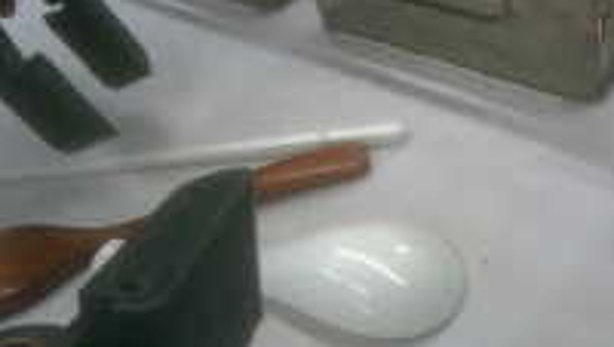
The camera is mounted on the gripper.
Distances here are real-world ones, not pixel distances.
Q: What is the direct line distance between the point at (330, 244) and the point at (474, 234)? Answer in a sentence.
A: The distance separating the point at (330, 244) and the point at (474, 234) is roughly 5.0 centimeters.
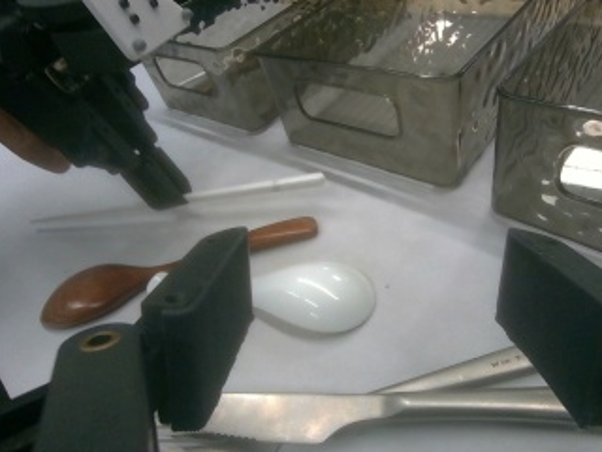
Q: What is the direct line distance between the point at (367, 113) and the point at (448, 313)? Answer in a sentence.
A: The distance separating the point at (367, 113) and the point at (448, 313) is roughly 19.4 centimeters.
